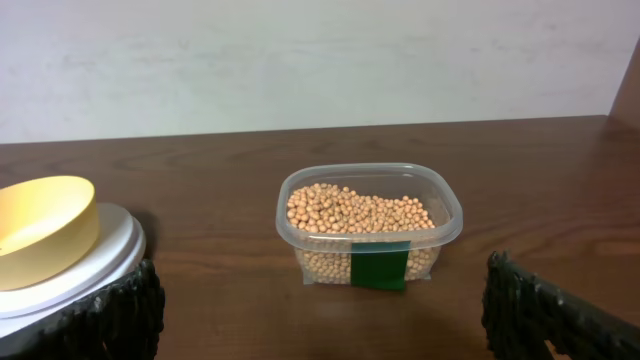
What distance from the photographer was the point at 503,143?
0.520 metres

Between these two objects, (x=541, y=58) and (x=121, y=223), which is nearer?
(x=121, y=223)

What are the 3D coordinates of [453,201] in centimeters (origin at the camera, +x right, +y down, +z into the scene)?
(11.8, 2.0, 28.1)

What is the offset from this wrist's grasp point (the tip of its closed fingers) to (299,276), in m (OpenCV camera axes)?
(-0.017, 0.059, 0.215)

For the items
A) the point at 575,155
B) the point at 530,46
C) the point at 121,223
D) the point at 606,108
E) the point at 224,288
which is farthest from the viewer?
the point at 606,108

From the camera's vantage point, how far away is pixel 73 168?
0.529 meters

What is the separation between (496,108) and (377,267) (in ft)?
1.581

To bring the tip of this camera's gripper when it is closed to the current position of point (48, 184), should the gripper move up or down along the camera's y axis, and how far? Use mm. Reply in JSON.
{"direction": "up", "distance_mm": 29}

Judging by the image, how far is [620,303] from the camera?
26.3cm

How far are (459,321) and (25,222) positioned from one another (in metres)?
0.410

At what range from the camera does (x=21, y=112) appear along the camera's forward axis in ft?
1.901

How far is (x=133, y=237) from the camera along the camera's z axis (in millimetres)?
323

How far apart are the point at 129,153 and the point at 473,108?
2.056 feet

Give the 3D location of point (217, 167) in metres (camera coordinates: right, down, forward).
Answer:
(-0.155, -0.017, 0.505)

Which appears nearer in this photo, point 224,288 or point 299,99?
point 224,288

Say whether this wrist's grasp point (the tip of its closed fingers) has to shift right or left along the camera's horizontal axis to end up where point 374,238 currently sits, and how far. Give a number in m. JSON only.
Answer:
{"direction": "right", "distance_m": 0.044}

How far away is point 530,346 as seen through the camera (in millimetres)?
79

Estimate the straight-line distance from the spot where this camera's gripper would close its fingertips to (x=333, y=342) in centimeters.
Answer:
18.3

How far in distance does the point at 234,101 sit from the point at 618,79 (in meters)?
0.691

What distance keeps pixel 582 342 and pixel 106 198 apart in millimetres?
517

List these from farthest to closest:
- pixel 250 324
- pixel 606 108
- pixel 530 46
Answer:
pixel 606 108
pixel 530 46
pixel 250 324

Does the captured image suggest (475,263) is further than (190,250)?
No

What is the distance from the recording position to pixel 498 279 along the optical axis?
0.296 feet

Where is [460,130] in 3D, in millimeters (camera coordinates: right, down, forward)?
(253, -85, 572)

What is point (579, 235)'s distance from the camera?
33.0 centimetres

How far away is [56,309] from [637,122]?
2.805 ft

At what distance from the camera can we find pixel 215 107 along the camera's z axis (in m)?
0.586
